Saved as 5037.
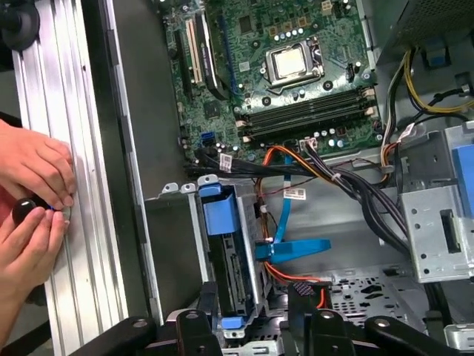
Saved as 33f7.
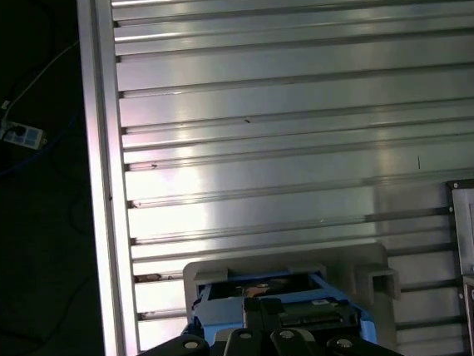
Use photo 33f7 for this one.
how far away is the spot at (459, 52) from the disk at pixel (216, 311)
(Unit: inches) 15.0 inches
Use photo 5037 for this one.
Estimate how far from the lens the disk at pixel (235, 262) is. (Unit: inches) 9.4 inches
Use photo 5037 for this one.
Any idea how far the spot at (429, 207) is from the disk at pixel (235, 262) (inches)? 5.7 inches
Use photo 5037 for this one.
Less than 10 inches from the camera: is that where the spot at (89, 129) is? nope
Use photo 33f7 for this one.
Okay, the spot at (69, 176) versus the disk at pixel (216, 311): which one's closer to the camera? the disk at pixel (216, 311)
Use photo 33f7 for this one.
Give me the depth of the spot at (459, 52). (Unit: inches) 14.5 inches
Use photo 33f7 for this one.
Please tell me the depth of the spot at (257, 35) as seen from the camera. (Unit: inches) 14.5 inches
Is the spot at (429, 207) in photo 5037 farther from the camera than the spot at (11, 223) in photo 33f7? nope
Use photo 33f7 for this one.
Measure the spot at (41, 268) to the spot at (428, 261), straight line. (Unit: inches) 48.5 inches
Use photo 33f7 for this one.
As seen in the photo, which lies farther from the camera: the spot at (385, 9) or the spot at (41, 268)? the spot at (41, 268)
